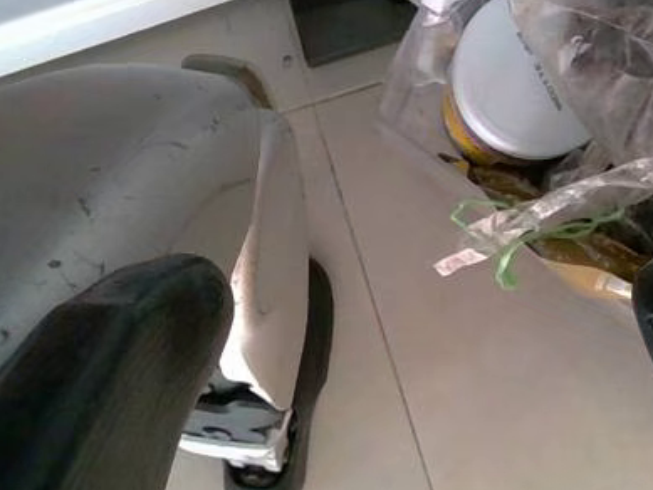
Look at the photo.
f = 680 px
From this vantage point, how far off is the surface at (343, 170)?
523 millimeters
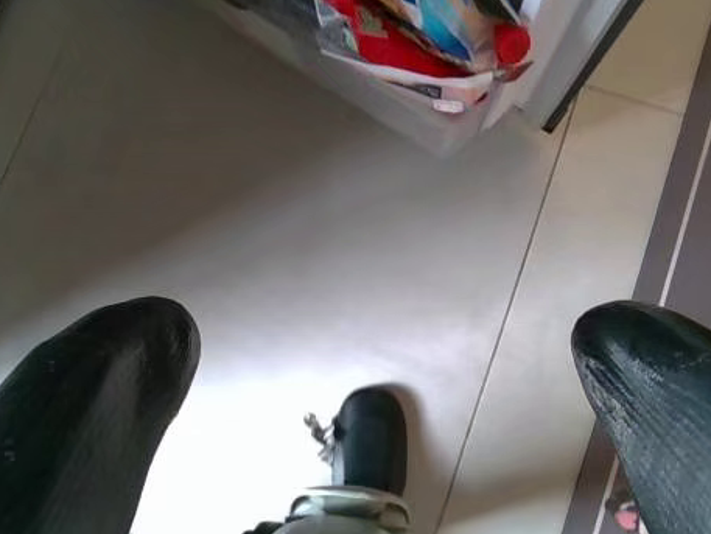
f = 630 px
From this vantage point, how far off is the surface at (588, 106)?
625 millimeters
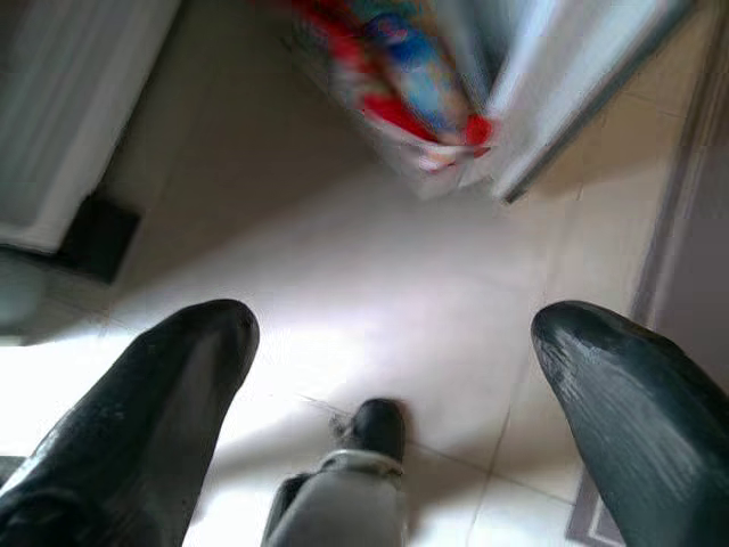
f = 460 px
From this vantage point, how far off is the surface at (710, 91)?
622 millimeters
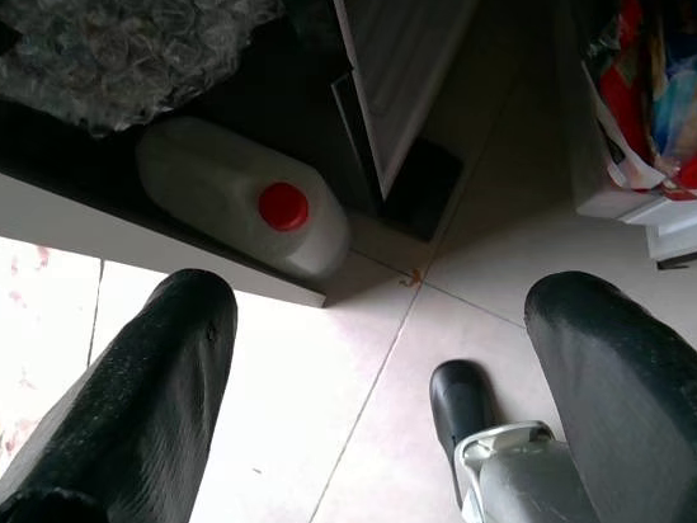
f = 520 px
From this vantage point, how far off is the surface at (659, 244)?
609 millimeters
